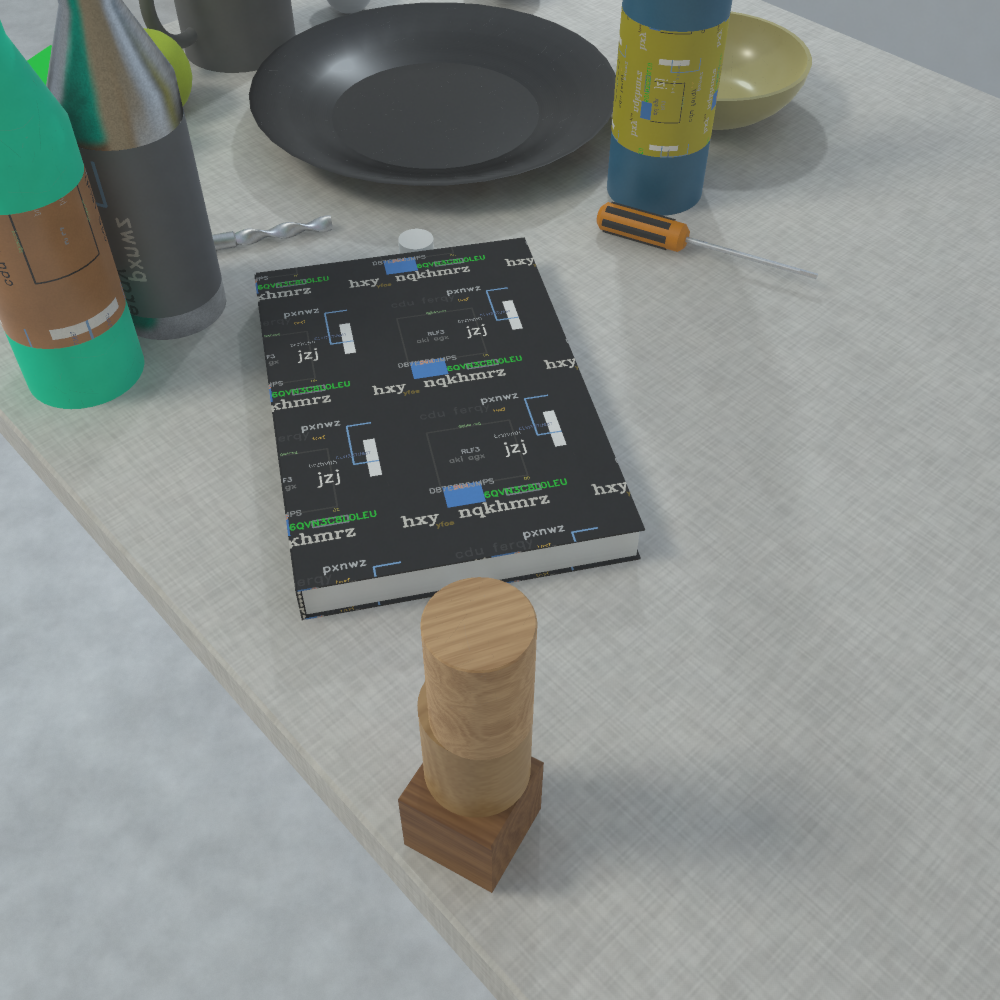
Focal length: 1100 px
The screwdriver at 666,233 lies at roughly 64 cm from the camera.
In camera coordinates, the plate at 433,93 has a depth of 77 cm.
The 3D distance between the cylinder at 479,666 and the spot at 320,409 comes to 26 cm.
